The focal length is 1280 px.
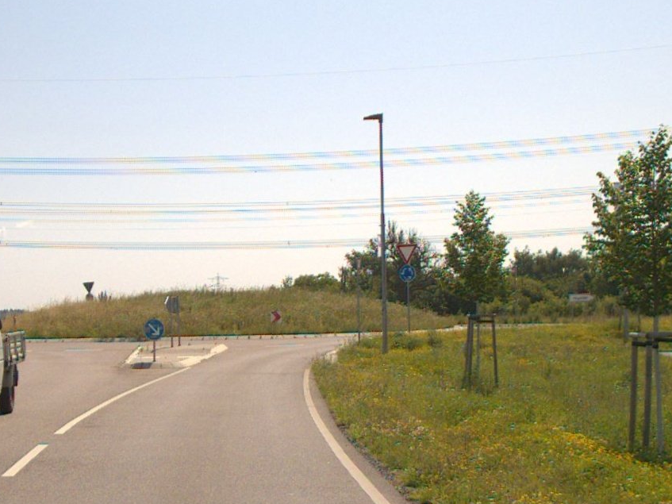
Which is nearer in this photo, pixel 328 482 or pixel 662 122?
pixel 328 482

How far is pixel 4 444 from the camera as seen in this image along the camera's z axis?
14971 mm

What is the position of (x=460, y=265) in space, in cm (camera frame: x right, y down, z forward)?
(297, 32, 3116)

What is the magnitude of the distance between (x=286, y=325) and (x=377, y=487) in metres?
46.4

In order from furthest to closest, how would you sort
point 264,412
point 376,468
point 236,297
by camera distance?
point 236,297 > point 264,412 > point 376,468

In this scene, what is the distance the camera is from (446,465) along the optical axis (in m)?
11.8

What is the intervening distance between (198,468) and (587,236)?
6.66 meters

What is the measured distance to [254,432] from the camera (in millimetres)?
16719

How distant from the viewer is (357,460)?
13.5 metres

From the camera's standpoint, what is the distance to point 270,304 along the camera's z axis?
203ft

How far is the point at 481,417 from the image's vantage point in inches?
653

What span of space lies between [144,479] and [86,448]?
2.88m

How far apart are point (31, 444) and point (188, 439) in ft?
6.43

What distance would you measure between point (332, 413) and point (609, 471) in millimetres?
8961

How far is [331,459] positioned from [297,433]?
308 centimetres

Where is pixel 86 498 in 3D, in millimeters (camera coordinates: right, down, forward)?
(-2128, 2000, 10742)

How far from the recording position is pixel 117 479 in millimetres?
11821

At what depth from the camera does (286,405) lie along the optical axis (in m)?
21.6

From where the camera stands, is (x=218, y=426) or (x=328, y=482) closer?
(x=328, y=482)

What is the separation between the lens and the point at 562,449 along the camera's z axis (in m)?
13.4

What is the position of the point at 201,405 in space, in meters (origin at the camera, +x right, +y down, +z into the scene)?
(-2.28, 2.48, 21.58)

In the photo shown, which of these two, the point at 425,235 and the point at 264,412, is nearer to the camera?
the point at 264,412

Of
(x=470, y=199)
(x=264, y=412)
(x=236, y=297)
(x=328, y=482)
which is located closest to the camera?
(x=328, y=482)
